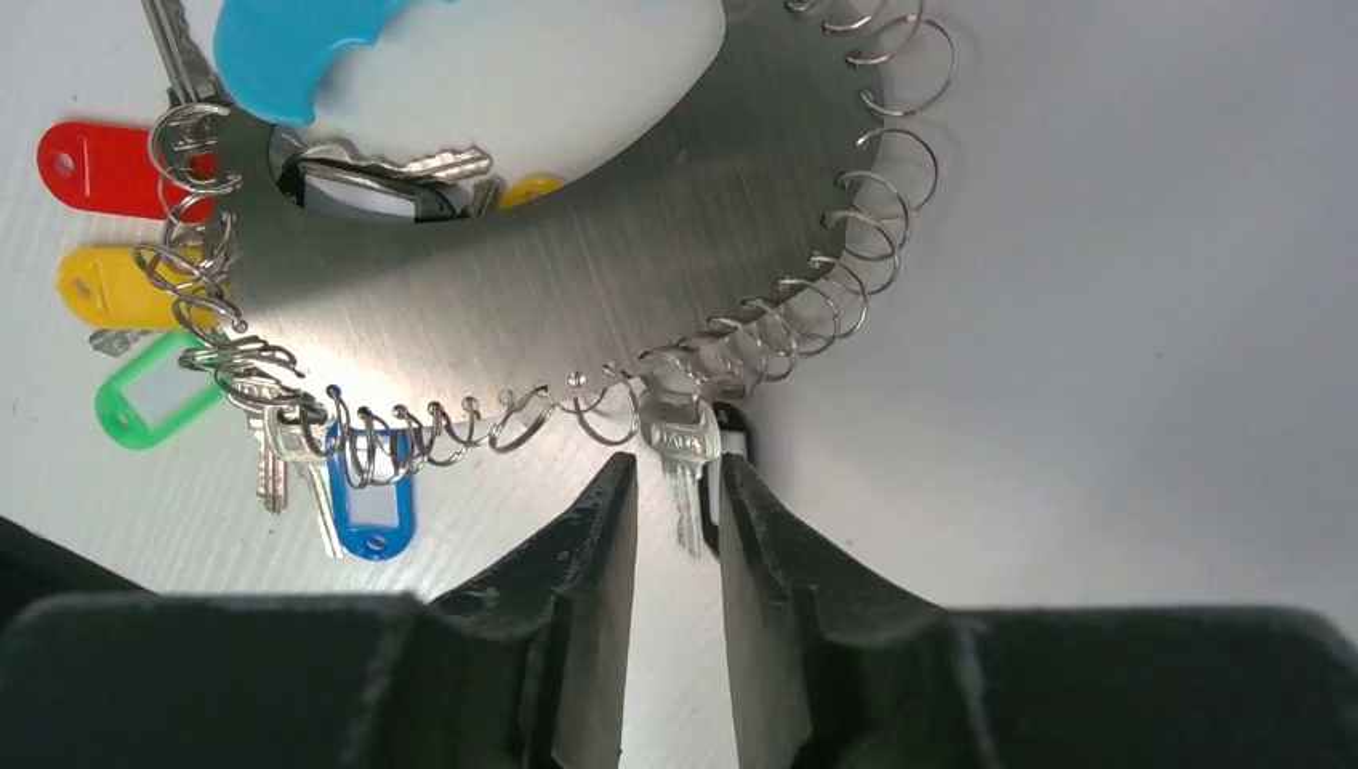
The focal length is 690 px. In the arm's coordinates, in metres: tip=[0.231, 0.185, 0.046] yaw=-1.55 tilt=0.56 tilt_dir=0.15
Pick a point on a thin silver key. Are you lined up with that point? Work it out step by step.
Thin silver key: pixel (681, 428)
Spot straight below the gripper: (688, 403)
Offset right in the image ≈ -0.002 m
Offset up in the image ≈ -0.007 m
Image right, in the arm's axes = (cos(yaw), sin(yaw)) = (cos(-1.55), sin(-1.55)) = (0.021, -1.000)
Image up, in the arm's axes = (-sin(yaw), cos(yaw)) = (1.000, 0.021)
Move = offset right * image right + offset up * image up = -0.002 * (0.021, -1.000) + (-0.007) * (1.000, 0.021) = (-0.007, 0.002) m
Goal = tip + move = (0.231, 0.185) + (-0.007, 0.002) = (0.224, 0.187) m
Distance to move = sqrt((-0.007)^2 + 0.002^2) = 0.007 m
Lined up (within 0.02 m)? 0.007 < 0.02, so yes
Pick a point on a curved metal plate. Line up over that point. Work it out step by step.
Curved metal plate: pixel (421, 313)
Spot straight below the gripper: (688, 403)
Offset right in the image ≈ -0.072 m
Offset up in the image ≈ 0.023 m
Image right, in the arm's axes = (cos(yaw), sin(yaw)) = (cos(-1.55), sin(-1.55)) = (0.021, -1.000)
Image up, in the arm's axes = (-sin(yaw), cos(yaw)) = (1.000, 0.021)
Move = offset right * image right + offset up * image up = -0.072 * (0.021, -1.000) + 0.023 * (1.000, 0.021) = (0.021, 0.072) m
Goal = tip + move = (0.231, 0.185) + (0.021, 0.072) = (0.252, 0.257) m
Distance to move = sqrt(0.021^2 + 0.072^2) = 0.075 m
Lined up to begin with (within 0.02 m)? 0.075 >= 0.02, so no
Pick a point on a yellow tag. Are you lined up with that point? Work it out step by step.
Yellow tag: pixel (530, 188)
Spot straight below the gripper: (688, 403)
Offset right in the image ≈ -0.040 m
Offset up in the image ≈ 0.056 m
Image right, in the arm's axes = (cos(yaw), sin(yaw)) = (cos(-1.55), sin(-1.55)) = (0.021, -1.000)
Image up, in the arm's axes = (-sin(yaw), cos(yaw)) = (1.000, 0.021)
Move = offset right * image right + offset up * image up = -0.040 * (0.021, -1.000) + 0.056 * (1.000, 0.021) = (0.055, 0.041) m
Goal = tip + move = (0.231, 0.185) + (0.055, 0.041) = (0.286, 0.226) m
Distance to move = sqrt(0.055^2 + 0.041^2) = 0.069 m
Lined up (within 0.02 m)? 0.069 >= 0.02, so no
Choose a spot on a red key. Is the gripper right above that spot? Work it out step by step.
Red key: pixel (96, 169)
Spot straight below the gripper: (688, 403)
Offset right in the image ≈ -0.151 m
Offset up in the image ≈ 0.060 m
Image right, in the arm's axes = (cos(yaw), sin(yaw)) = (cos(-1.55), sin(-1.55)) = (0.021, -1.000)
Image up, in the arm's axes = (-sin(yaw), cos(yaw)) = (1.000, 0.021)
Move = offset right * image right + offset up * image up = -0.151 * (0.021, -1.000) + 0.060 * (1.000, 0.021) = (0.057, 0.152) m
Goal = tip + move = (0.231, 0.185) + (0.057, 0.152) = (0.288, 0.337) m
Distance to move = sqrt(0.057^2 + 0.152^2) = 0.162 m
Lined up (within 0.02 m)? 0.162 >= 0.02, so no
